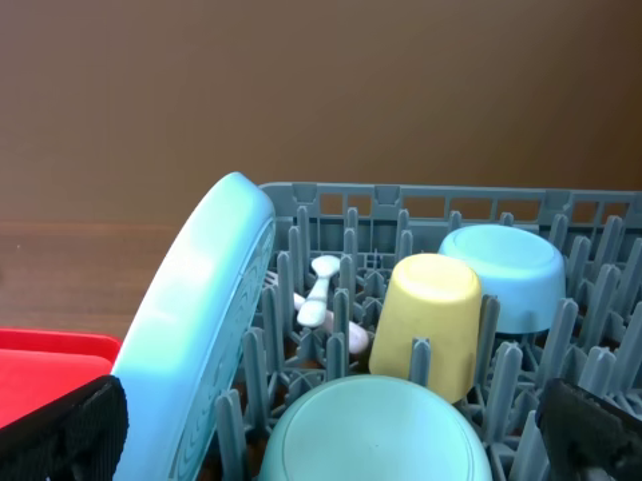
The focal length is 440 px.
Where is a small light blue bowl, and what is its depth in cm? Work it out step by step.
Pixel: (371, 428)
Opposite edges: (274, 428), (471, 428)
Size in the image = 471 - 274 = 197 px
Actual size ≈ 8.9 cm
Distance from the camera = focal length * actual size / size in the image = 440 * 8.9 / 197 = 19.9 cm
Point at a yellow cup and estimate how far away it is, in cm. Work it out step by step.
Pixel: (431, 309)
Opposite edges: (381, 312), (477, 336)
Size in the image = sqrt((477 - 381)^2 + (336 - 312)^2) = 99 px
Actual size ≈ 6.2 cm
Distance from the camera = focal length * actual size / size in the image = 440 * 6.2 / 99 = 27.6 cm
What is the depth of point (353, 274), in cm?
42.7
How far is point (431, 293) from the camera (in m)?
0.261
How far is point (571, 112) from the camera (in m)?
0.550
